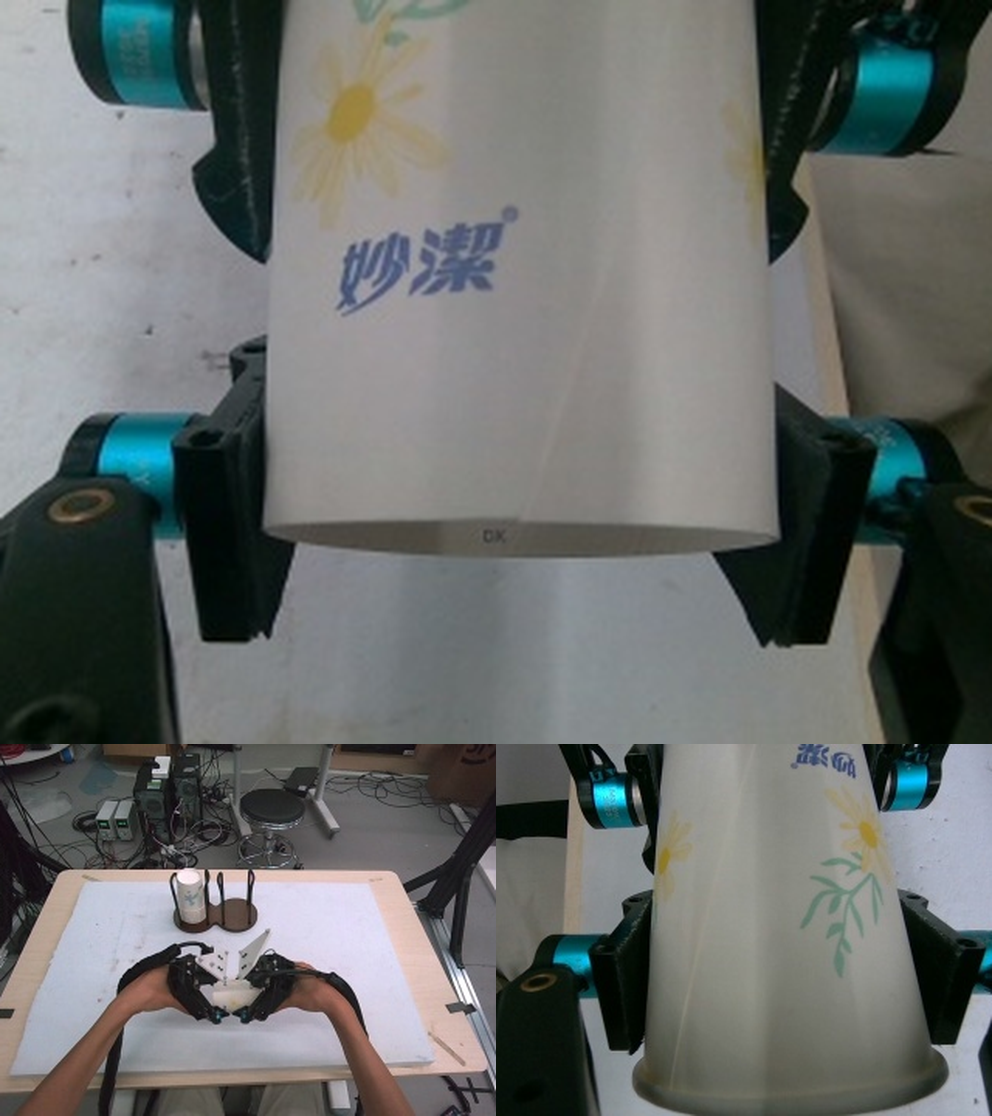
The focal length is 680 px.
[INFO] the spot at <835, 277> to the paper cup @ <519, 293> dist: 35.2 cm
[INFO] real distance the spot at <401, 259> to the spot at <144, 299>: 15.4 cm
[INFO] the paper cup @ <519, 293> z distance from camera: 5.0 cm
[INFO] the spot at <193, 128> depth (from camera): 18.9 cm
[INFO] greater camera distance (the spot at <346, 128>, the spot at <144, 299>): the spot at <144, 299>
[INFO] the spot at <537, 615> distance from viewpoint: 16.7 cm
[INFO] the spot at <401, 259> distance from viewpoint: 5.0 cm
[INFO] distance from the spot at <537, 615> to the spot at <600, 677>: 2.0 cm
